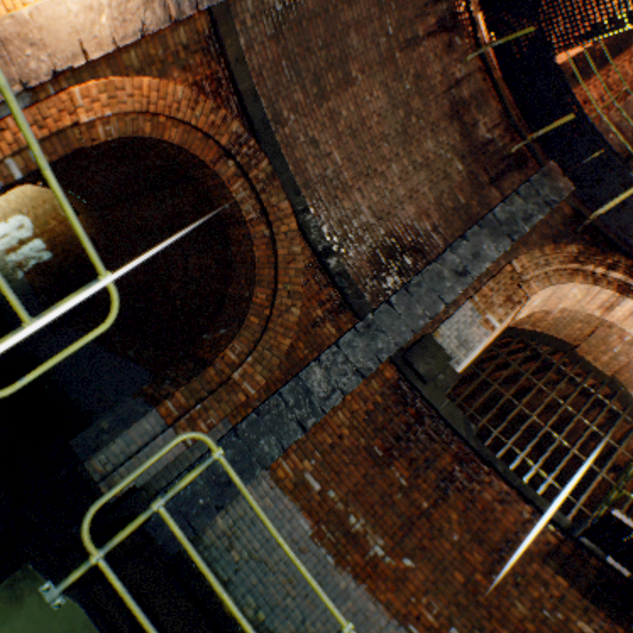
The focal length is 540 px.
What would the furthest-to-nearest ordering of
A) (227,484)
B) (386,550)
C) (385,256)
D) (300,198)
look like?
(385,256)
(300,198)
(386,550)
(227,484)

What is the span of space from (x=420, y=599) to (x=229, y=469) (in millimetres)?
4711

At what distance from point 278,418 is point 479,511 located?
304 cm

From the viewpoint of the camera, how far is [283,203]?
7.74 metres

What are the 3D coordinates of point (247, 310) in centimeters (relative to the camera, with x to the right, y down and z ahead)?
(-102, -10, 767)

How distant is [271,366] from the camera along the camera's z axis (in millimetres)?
7522

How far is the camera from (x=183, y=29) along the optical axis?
6.38m

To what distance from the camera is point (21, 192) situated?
18331 mm

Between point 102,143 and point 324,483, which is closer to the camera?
point 102,143

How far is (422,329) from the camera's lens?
8803 mm

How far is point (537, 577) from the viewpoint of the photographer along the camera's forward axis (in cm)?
752

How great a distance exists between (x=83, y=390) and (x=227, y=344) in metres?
4.90

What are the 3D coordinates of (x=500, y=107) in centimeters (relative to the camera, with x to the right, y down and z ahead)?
(331, -389, 1034)

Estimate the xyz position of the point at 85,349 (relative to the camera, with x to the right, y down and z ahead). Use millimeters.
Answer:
(-5906, 824, 13145)

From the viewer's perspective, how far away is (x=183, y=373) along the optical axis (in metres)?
7.47

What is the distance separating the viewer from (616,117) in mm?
11129

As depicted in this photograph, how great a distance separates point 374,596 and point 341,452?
1776 millimetres

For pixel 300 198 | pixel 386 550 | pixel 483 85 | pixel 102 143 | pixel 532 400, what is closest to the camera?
pixel 102 143

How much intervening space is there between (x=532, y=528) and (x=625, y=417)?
5.47 meters

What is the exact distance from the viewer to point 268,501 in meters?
7.25

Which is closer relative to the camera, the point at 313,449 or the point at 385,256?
the point at 313,449

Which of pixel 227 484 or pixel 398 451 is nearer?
pixel 227 484

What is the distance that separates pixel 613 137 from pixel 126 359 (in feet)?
34.8
